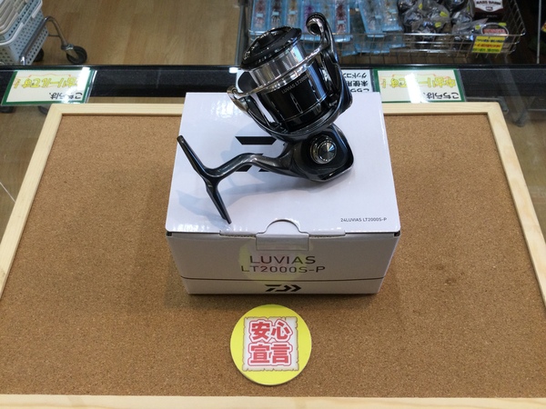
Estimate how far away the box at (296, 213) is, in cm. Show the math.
Opposite edges: (165, 217), (399, 215)
Physical size ≈ 17.9 cm
Size in the image = √((399 − 165)² + (217 − 215)²) = 234 px
Focal length ≈ 490 px
Depth = focal length × physical size ÷ size in the image = 490 × 17.9 ÷ 234 = 37.5 cm
